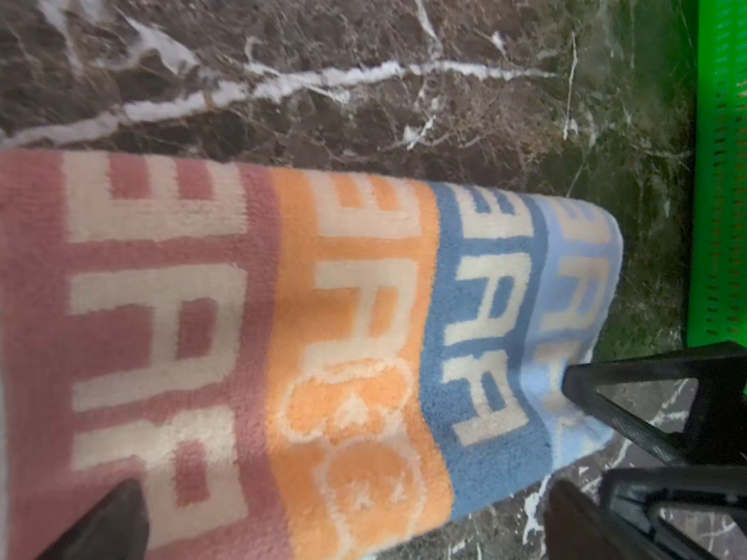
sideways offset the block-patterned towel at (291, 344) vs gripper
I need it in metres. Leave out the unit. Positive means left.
+0.014
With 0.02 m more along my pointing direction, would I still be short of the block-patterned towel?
Yes.
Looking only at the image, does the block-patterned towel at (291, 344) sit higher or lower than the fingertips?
Higher.
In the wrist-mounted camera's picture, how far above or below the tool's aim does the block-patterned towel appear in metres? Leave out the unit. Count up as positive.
+0.006
